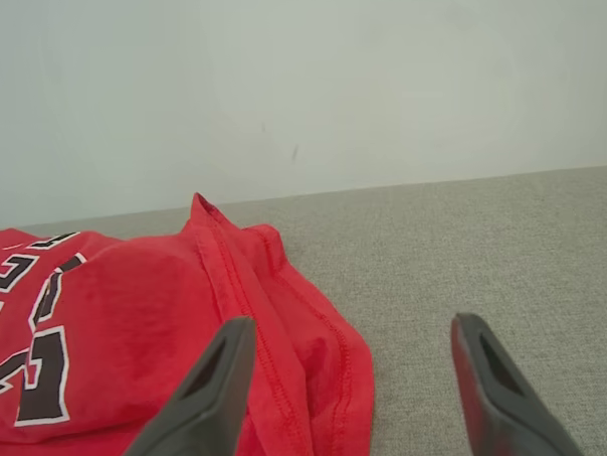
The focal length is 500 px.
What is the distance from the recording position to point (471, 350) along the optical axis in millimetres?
91

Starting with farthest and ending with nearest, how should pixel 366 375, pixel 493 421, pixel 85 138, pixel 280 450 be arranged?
pixel 85 138 > pixel 366 375 > pixel 280 450 > pixel 493 421

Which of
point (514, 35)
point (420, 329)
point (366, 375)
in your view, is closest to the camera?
point (366, 375)

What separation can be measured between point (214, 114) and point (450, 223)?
364mm

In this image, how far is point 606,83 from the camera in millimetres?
547

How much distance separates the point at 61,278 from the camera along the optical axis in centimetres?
24.2

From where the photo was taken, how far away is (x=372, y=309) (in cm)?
28.0

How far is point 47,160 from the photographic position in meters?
0.676

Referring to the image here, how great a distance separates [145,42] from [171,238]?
363mm

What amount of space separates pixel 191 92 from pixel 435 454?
1.730 feet

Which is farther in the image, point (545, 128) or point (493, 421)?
point (545, 128)

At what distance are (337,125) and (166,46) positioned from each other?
211 mm

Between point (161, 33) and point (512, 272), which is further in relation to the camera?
point (161, 33)

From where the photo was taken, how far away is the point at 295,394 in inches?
8.24

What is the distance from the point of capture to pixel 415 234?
1.166 feet

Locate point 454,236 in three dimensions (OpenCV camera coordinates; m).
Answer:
(0.107, 0.006, 0.344)

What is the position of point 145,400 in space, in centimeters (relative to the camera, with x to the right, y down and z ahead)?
(-6.8, 7.5, 21.6)

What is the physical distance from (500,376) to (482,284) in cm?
21.1

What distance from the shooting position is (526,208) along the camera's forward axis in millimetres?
372

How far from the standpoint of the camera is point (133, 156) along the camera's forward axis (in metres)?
0.660

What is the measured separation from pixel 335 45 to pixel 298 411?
0.469 m

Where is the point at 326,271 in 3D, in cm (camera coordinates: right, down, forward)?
(1.5, 2.9, 32.5)

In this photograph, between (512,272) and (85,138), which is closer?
(512,272)
